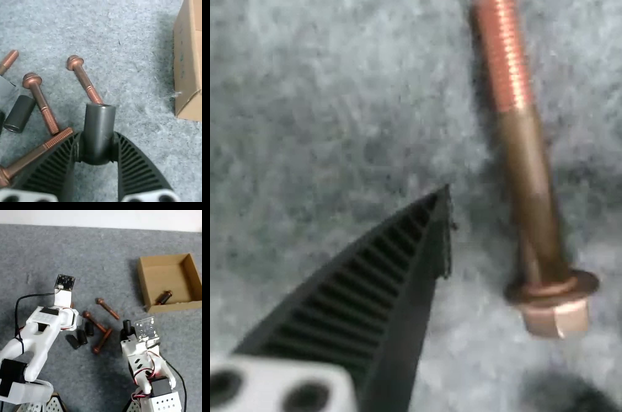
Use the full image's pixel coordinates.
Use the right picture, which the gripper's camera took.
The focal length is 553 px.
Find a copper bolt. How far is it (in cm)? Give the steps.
Pixel: (521, 162)
Endpoints: (472, 9), (565, 335)
Apparent size = √((565 − 472)² + (335 − 9)²) = 339 px
Real size ≈ 7.1 cm
Distance from the camera = focal length × real size ÷ apparent size = 553 × 7.1 ÷ 339 = 11.6 cm
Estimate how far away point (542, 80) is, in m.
0.122
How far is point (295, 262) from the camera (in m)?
0.127
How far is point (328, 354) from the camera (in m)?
0.086
